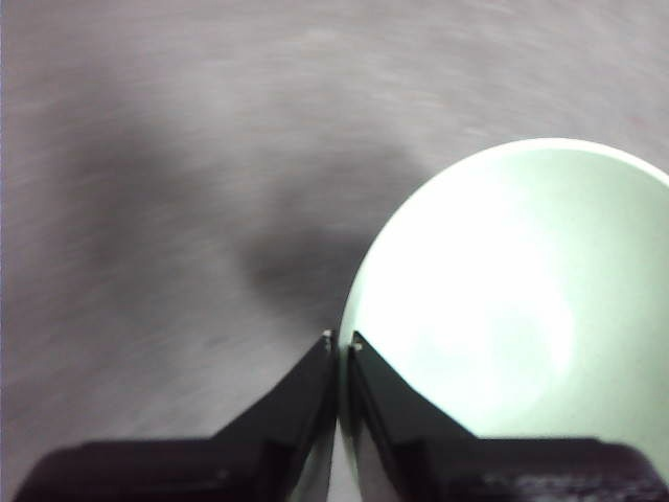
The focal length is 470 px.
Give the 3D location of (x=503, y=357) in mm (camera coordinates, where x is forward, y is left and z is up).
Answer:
(183, -62, -40)

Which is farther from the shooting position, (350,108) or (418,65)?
(418,65)

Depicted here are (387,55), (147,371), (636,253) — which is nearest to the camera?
(636,253)

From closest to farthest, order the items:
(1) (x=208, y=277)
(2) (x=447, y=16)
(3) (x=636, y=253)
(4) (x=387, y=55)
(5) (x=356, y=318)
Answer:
(5) (x=356, y=318)
(3) (x=636, y=253)
(1) (x=208, y=277)
(4) (x=387, y=55)
(2) (x=447, y=16)

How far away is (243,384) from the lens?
0.265 meters

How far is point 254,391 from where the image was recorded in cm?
26.6

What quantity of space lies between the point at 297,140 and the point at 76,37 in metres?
0.147

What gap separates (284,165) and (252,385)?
0.138 meters

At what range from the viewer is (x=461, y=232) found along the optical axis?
0.173 meters

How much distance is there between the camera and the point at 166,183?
283 millimetres

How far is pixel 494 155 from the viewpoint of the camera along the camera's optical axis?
0.144 metres

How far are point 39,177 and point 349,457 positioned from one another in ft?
0.796

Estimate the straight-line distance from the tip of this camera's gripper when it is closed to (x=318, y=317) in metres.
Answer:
0.156

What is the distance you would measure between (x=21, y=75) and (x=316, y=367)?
0.280 meters

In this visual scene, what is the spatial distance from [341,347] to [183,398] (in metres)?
0.165

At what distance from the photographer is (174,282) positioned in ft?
0.881

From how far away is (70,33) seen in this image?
0.292 m

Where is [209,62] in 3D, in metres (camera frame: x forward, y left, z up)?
(0.314, 0.087, 0.125)

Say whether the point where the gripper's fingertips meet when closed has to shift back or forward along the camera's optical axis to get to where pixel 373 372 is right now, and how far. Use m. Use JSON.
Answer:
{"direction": "back", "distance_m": 0.029}

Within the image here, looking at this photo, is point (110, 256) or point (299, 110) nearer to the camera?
point (110, 256)

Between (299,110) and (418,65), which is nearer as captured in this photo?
(299,110)

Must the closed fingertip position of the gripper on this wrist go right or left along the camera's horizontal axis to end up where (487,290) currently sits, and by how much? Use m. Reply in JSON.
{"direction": "right", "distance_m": 0.056}

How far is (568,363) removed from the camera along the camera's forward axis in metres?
0.181

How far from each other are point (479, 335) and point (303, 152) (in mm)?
183

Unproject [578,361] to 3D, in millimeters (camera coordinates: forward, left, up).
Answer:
(180, -89, -41)

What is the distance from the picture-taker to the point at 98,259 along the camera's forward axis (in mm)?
261

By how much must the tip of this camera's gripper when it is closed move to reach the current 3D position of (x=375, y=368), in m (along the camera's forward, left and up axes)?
(-0.027, -0.008, 0.001)
